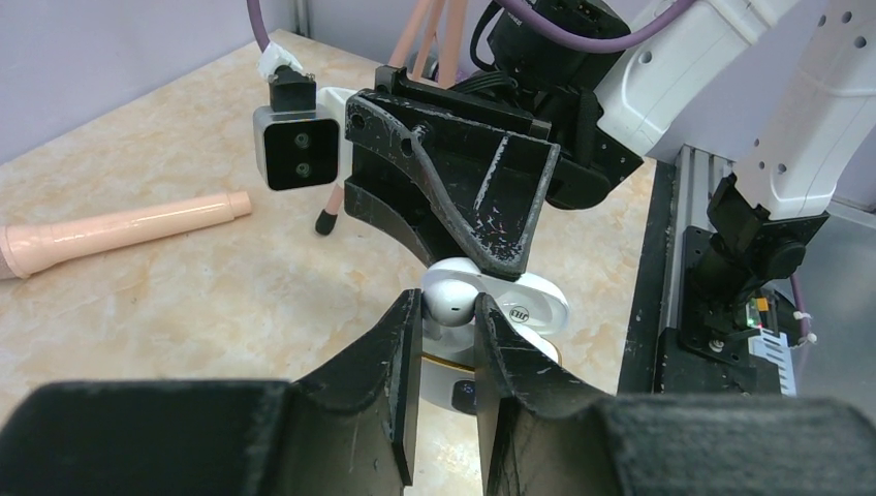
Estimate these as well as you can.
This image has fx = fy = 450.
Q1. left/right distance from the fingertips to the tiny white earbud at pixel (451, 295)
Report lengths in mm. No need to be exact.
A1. right by 2 millimetres

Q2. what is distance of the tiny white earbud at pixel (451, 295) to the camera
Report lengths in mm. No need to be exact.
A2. 145 millimetres

